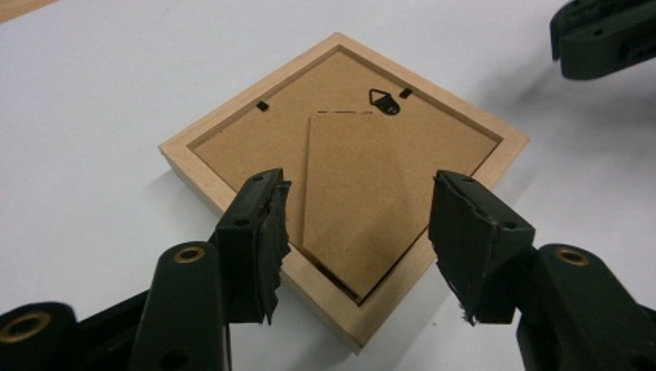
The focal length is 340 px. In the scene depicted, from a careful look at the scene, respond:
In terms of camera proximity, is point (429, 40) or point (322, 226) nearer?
point (322, 226)

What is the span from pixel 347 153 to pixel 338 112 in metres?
0.027

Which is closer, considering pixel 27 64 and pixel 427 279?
pixel 427 279

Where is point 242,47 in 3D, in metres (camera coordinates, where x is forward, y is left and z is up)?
(0.238, 0.061, 0.099)

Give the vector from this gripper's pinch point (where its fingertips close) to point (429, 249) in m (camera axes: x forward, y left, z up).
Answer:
(0.013, -0.029, -0.017)

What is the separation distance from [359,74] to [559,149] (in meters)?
0.121

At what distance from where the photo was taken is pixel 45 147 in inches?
7.52

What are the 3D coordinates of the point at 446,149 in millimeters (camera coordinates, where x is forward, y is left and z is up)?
(155, -54, 17)

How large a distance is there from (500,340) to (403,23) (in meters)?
0.220

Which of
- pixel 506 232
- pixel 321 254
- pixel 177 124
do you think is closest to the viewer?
pixel 506 232

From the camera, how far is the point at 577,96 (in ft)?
0.695

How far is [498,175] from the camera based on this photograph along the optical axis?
0.143 m

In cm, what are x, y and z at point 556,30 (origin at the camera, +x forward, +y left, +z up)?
(14.5, -10.0, 6.8)

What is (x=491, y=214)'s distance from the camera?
0.244ft

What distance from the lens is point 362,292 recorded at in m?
0.117

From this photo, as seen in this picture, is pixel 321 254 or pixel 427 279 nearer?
pixel 321 254

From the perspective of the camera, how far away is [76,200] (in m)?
0.172

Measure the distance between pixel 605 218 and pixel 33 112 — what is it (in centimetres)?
32.9

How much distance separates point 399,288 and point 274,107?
0.105 m

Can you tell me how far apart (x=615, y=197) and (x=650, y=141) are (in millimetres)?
53

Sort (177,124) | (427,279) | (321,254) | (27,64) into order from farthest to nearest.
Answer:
(27,64) > (177,124) > (427,279) > (321,254)

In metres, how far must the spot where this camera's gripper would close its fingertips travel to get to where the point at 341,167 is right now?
0.036

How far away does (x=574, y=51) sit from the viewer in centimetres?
13.4

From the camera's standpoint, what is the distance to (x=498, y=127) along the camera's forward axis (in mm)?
156

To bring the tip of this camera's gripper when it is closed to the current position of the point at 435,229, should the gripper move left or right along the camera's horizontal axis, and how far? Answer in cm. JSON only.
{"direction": "right", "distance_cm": 2.1}

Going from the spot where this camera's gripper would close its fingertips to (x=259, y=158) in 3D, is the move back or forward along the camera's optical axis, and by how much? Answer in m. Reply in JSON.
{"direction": "forward", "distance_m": 0.039}

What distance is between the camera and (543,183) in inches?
6.98
